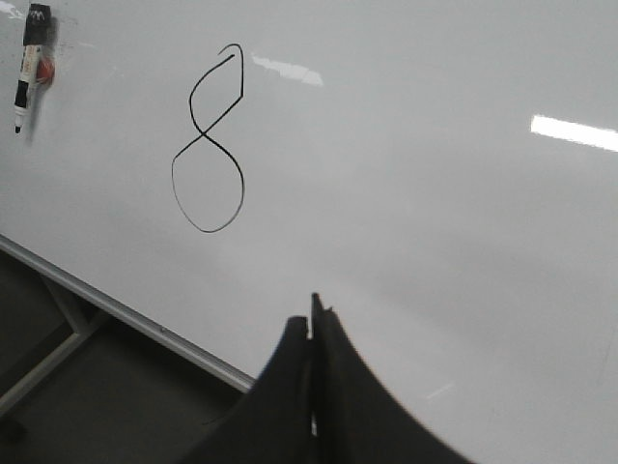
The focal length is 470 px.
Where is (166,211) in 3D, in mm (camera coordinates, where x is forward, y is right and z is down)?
(479, -140, -10)

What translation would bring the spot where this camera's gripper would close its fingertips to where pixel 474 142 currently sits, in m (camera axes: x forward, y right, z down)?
(0.213, 0.113, -0.086)

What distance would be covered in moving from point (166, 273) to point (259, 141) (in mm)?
176

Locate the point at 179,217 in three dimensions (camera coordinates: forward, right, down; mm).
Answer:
(473, -126, -3)

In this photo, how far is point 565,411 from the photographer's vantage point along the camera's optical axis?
0.324m

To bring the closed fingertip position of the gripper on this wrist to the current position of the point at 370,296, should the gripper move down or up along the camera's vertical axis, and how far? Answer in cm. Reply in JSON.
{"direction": "down", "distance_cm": 2.9}

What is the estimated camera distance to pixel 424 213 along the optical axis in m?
0.352

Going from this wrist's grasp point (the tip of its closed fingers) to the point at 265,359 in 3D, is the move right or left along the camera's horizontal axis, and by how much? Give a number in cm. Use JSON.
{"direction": "left", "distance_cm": 4.1}

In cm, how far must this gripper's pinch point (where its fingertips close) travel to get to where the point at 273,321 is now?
32.4

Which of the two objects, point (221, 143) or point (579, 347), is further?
point (221, 143)

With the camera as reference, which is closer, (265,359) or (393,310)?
(393,310)

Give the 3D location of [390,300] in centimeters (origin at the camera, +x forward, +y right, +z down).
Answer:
(37.4, 6.7, 6.2)

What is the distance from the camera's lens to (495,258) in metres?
0.332

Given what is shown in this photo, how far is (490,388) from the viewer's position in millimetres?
346

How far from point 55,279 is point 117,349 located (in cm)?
76.3

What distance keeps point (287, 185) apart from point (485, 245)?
0.166m

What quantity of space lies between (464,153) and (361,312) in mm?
149

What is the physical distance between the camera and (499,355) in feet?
1.112

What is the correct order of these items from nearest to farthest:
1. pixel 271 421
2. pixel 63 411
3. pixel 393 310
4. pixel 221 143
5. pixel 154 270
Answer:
pixel 271 421 → pixel 393 310 → pixel 221 143 → pixel 154 270 → pixel 63 411

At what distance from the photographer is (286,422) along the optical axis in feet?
0.232

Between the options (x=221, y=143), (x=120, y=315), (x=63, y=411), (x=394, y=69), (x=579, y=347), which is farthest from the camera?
(x=63, y=411)

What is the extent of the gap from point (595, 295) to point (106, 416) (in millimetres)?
1139

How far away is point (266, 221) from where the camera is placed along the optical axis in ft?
1.390

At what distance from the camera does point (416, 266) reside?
1.182ft

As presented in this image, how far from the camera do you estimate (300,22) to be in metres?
0.384

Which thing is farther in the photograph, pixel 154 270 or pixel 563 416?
pixel 154 270

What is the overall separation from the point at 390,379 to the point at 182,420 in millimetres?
891
